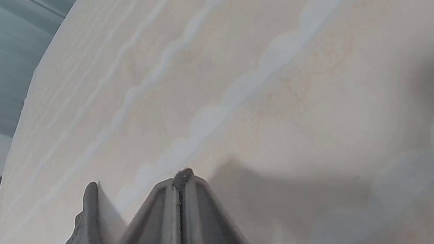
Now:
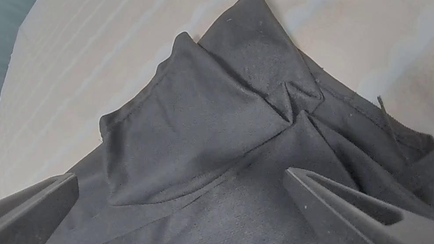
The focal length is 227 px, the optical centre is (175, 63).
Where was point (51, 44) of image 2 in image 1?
[42, 112]
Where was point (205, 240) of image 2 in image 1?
out of view
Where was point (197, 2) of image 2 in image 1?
[147, 154]
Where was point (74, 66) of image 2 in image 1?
[49, 161]
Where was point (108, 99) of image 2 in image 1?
[63, 233]
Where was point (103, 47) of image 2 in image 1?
[67, 155]
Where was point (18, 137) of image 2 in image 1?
[13, 207]
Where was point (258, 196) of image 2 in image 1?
out of view
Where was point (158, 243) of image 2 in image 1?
out of view
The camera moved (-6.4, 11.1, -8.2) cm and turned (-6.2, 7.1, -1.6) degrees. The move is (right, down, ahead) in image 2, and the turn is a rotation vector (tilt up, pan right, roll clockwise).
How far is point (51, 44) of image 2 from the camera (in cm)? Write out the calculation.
Same point in image 1: (42, 112)
Lens distortion: too large to triangulate
Depth by eye ≈ 56.0 cm
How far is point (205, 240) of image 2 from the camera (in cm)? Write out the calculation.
Same point in image 1: out of view, so can't triangulate
Depth by eye ≈ 12.7 cm
